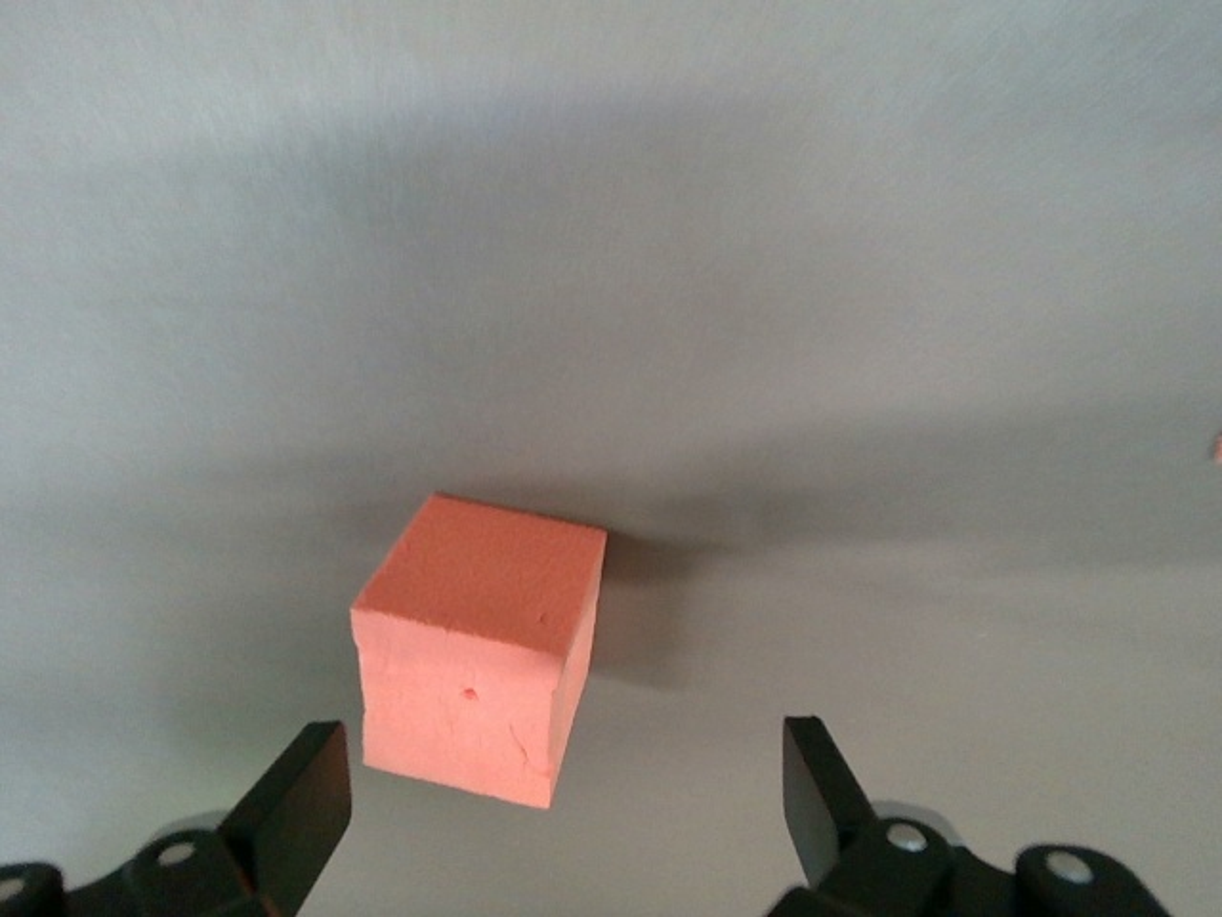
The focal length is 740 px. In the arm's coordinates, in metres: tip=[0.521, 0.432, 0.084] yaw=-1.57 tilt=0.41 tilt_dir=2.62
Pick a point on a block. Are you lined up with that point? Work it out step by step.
Block: at (480, 652)
Going straight down, the gripper lands at: (631, 540)
Error right in the image ≈ -0.027 m
Error up in the image ≈ 0.003 m
Image right, in the arm's axes = (cos(yaw), sin(yaw)) = (cos(-1.57), sin(-1.57)) = (0.001, -1.000)
Image up, in the arm's axes = (-sin(yaw), cos(yaw)) = (1.000, 0.001)
Move = error right * image right + error up * image up = -0.027 * (0.001, -1.000) + 0.003 * (1.000, 0.001) = (0.003, 0.027) m
New position = tip + move = (0.521, 0.432) + (0.003, 0.027) = (0.524, 0.459) m
Distance to move = sqrt(0.003^2 + 0.027^2) = 0.027 m
Lined up (within 0.02 m)? 0.027 >= 0.02, so no
